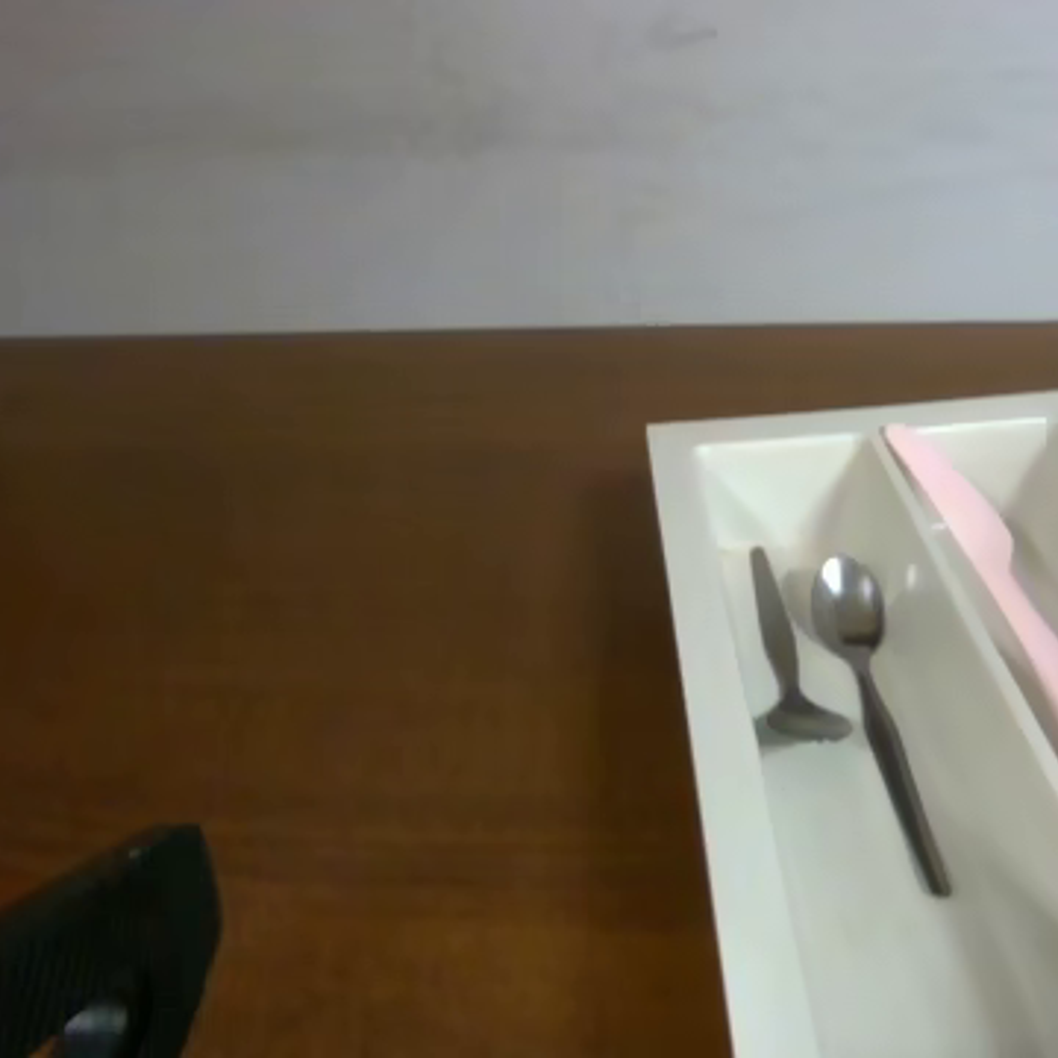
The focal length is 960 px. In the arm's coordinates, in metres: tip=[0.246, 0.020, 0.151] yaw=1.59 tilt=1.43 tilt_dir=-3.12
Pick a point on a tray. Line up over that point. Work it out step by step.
Tray: pixel (715, 706)
Spot straight below the gripper: below the picture
Gap right in the picture ≈ 0.008 m
Gap up in the picture ≈ 0.144 m
Picture right, in the arm's axes = (cos(yaw), sin(yaw)) = (cos(1.59), sin(1.59)) = (-0.019, 1.000)
Picture up, in the arm's axes = (-sin(yaw), cos(yaw)) = (-1.000, -0.019)
Move = gap right · picture right + gap up · picture up = 0.008 · (-0.019, 1.000) + 0.144 · (-1.000, -0.019) = (-0.144, 0.005) m
New position = tip + move = (0.246, 0.020) + (-0.144, 0.005) = (0.102, 0.025) m
Distance to move = √((-0.144)² + 0.005²) = 0.144 m
Lined up before moving (within 0.02 m)? 0.144 ≥ 0.02, so no
